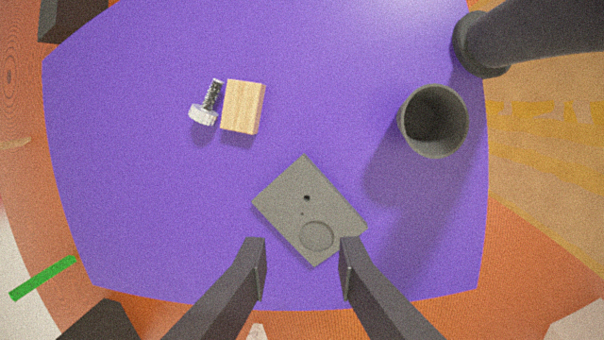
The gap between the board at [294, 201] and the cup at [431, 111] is 4 inches.
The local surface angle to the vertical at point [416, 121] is 90 degrees.
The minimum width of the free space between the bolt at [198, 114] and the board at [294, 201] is 4 inches.
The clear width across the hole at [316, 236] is 2 inches.
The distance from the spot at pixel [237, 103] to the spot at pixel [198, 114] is 2 inches.
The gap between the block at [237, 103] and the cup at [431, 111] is 6 inches.
